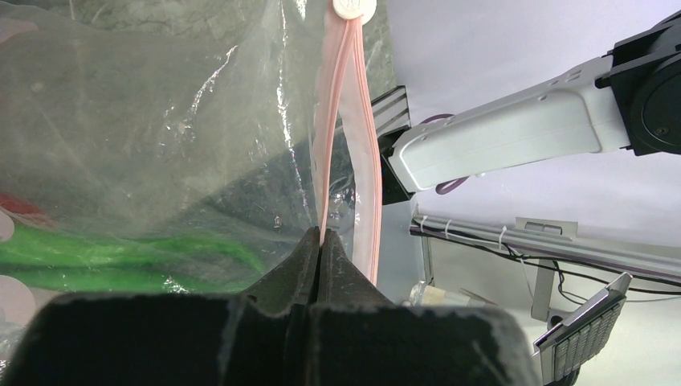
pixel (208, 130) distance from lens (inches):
14
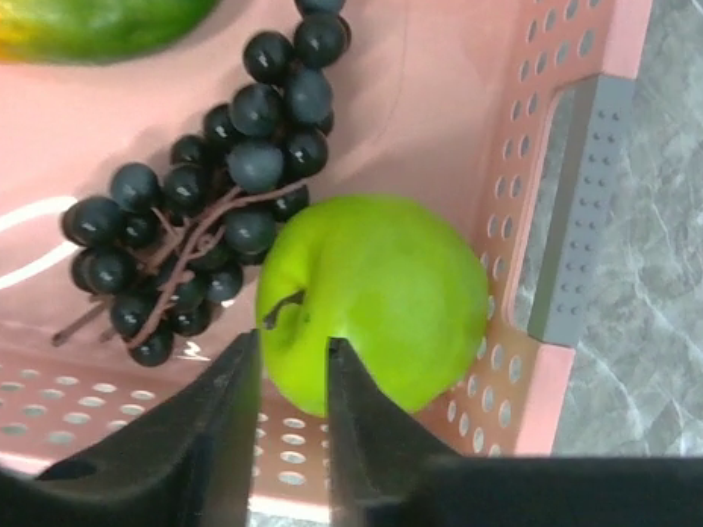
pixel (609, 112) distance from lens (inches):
8
